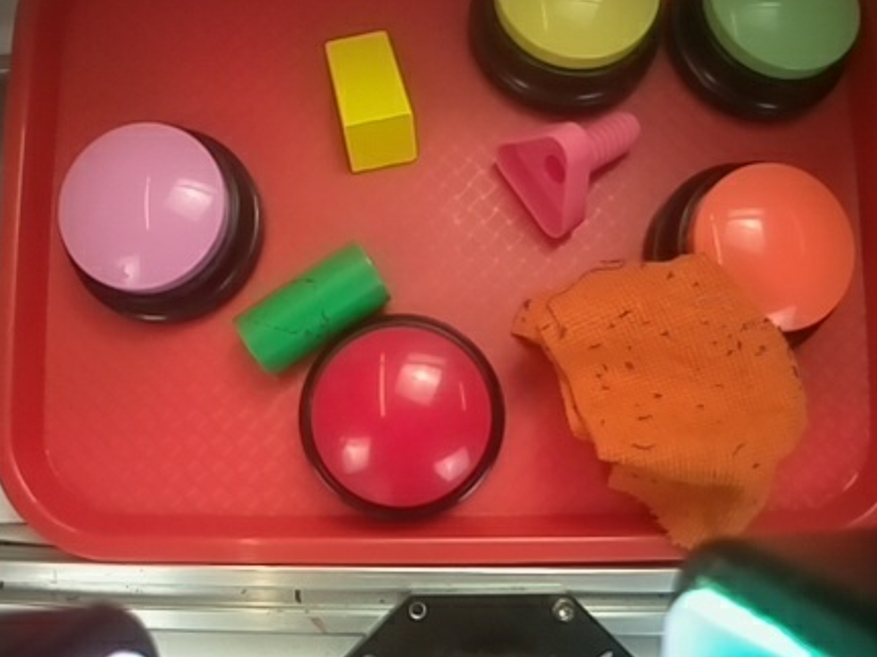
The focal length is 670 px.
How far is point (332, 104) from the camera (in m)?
0.308
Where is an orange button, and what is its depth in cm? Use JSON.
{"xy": [768, 247], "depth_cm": 27.3}
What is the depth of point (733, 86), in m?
0.293
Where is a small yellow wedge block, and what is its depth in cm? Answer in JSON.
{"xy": [369, 98], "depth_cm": 28.7}
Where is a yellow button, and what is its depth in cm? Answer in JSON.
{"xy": [574, 1], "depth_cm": 27.4}
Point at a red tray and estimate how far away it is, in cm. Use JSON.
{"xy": [155, 460], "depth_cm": 30.3}
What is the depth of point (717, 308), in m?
0.253
